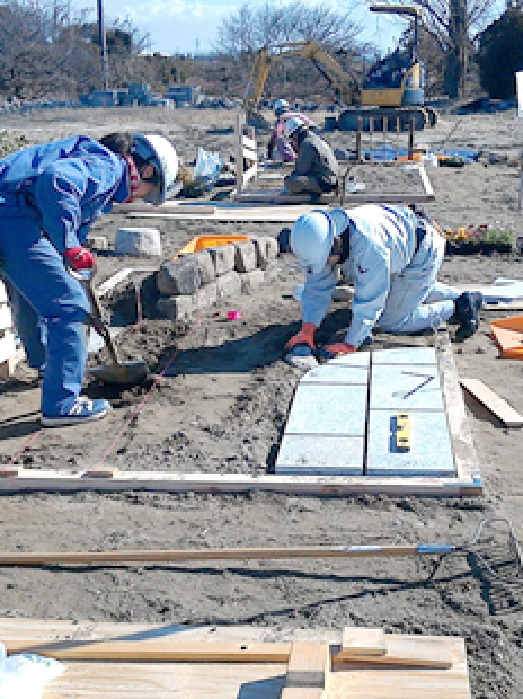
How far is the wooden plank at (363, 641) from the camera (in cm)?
269.3
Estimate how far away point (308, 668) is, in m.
2.509
